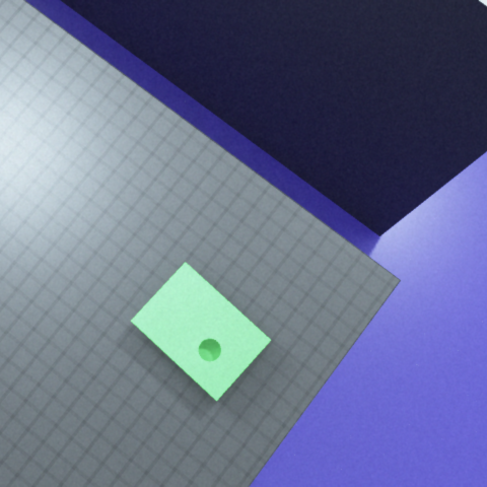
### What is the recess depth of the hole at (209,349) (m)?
Approx. 0.016 metres.

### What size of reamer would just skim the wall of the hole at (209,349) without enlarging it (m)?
Approx. 0.029 metres.

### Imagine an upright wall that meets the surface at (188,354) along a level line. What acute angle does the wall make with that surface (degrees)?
Approx. 90 deg.

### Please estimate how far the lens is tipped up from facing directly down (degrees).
Approx. 10 deg.

